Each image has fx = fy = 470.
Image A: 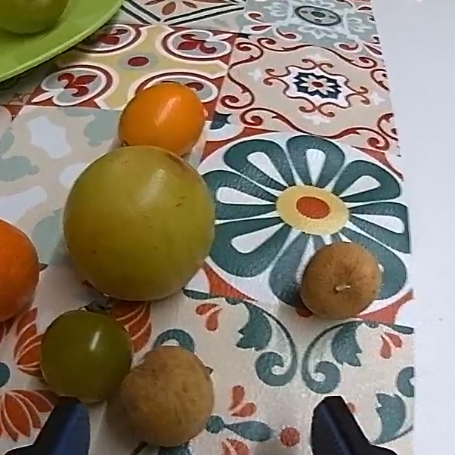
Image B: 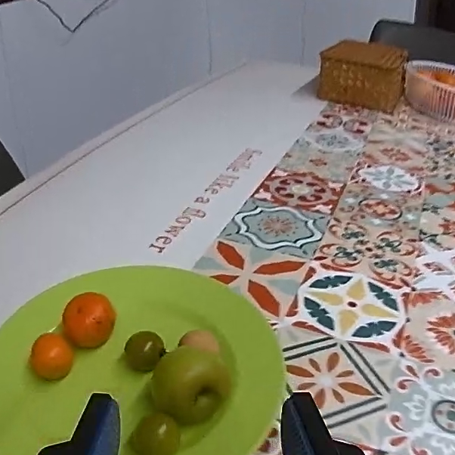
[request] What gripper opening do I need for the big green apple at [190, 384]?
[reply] 45 millimetres
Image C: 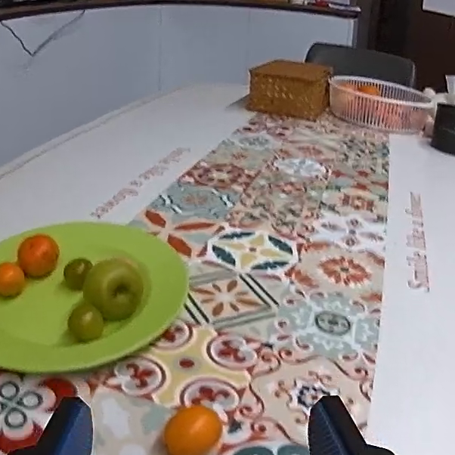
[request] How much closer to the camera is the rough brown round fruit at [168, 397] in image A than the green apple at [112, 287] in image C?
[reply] 240 millimetres
